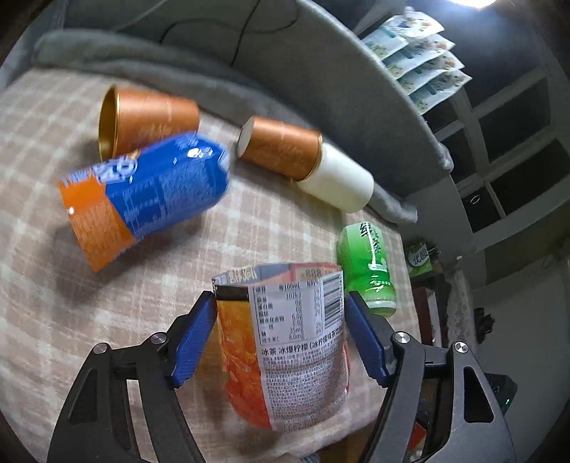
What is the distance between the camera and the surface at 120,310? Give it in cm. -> 11.0 centimetres
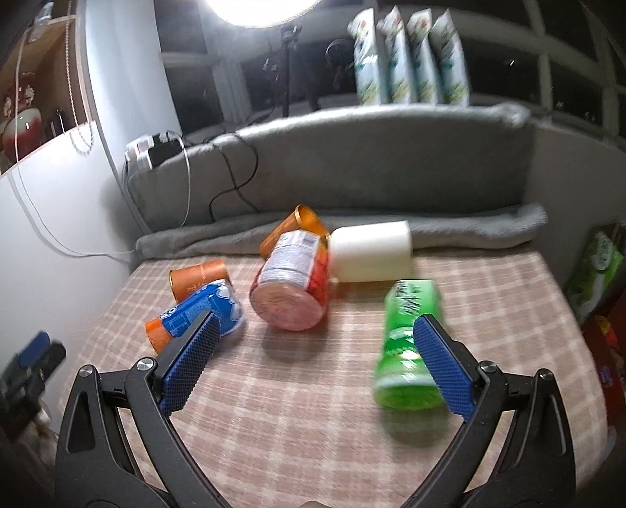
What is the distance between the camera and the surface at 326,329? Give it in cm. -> 25.2 centimetres
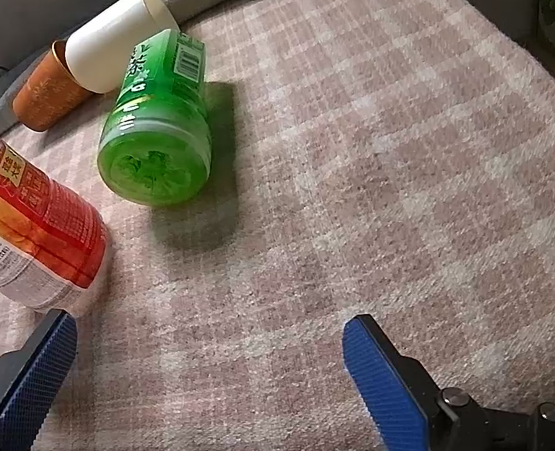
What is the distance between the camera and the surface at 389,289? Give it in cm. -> 15.4 centimetres
